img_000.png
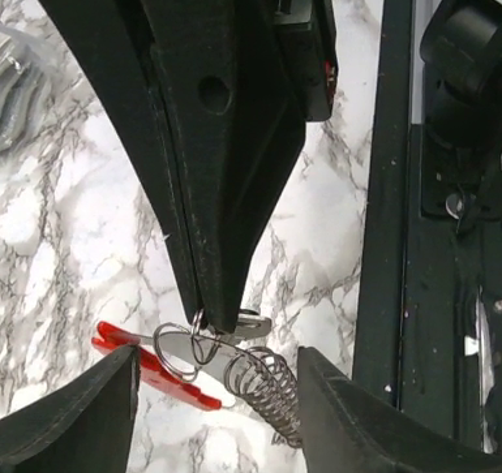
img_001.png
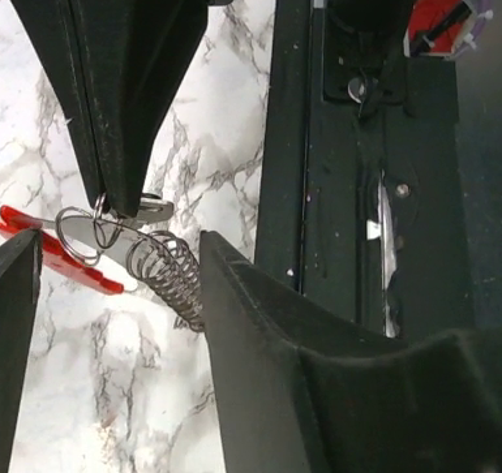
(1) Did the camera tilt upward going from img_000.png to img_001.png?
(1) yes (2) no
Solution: (2) no
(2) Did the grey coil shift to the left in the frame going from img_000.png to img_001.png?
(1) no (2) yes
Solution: (2) yes
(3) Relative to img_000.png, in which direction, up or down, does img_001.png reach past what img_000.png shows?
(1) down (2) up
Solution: (1) down
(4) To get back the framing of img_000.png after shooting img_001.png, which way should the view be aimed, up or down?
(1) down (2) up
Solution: (2) up
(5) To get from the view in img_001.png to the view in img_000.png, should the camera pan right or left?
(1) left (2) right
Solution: (1) left
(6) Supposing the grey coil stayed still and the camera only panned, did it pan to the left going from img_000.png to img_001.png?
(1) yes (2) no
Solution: (2) no
